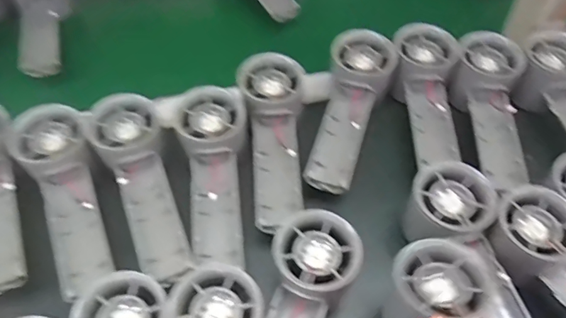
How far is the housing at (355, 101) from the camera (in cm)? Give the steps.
Edges: (373, 31), (313, 187)
Physical size ≈ 15.1 cm
Size in pixels = √((373 − 313)² + (187 − 31)²) = 167 px
Focal length ≈ 460 px
Depth = focal length × physical size / size in pixels = 460 × 15.1 / 167 = 41.6 cm
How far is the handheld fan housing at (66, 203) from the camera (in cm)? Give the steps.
Edges: (26, 110), (74, 301)
Physical size ≈ 15.1 cm
Size in pixels = √((74 − 26)² + (301 − 110)²) = 197 px
Depth = focal length × physical size / size in pixels = 460 × 15.1 / 197 = 35.3 cm
